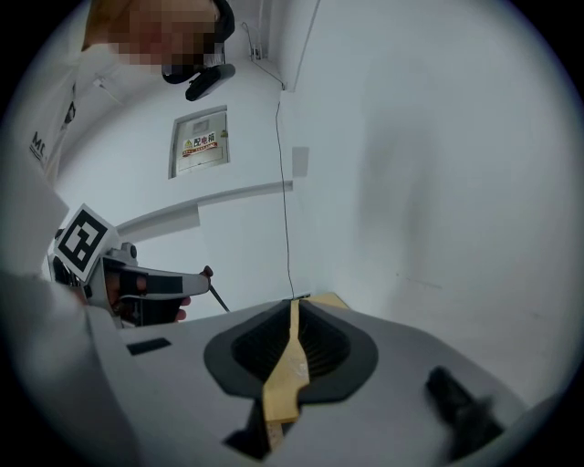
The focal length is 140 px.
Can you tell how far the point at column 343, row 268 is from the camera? Roughly 0.624 metres
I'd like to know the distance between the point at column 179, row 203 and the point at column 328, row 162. Roughly 0.975 metres
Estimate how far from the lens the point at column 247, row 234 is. Roughly 0.887 metres
